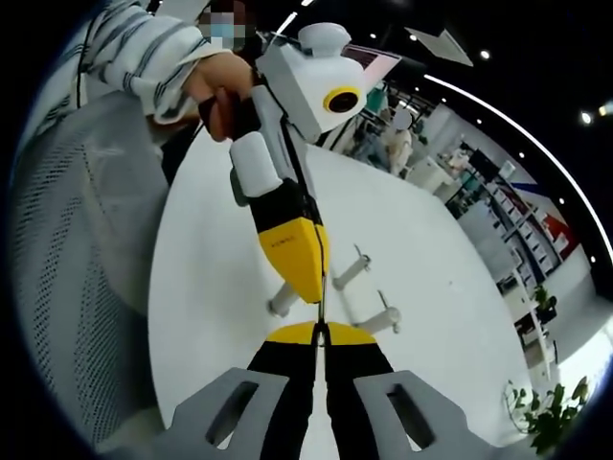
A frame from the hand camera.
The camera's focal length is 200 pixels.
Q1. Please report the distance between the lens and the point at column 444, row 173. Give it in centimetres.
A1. roughly 280.0 centimetres

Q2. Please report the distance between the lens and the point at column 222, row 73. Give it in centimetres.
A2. roughly 10.8 centimetres

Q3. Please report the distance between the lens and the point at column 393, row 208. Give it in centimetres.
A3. roughly 53.0 centimetres

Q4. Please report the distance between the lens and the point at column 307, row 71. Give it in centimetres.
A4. roughly 9.4 centimetres

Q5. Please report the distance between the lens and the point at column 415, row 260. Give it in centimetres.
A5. roughly 40.7 centimetres

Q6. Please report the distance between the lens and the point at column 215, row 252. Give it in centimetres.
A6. roughly 21.0 centimetres

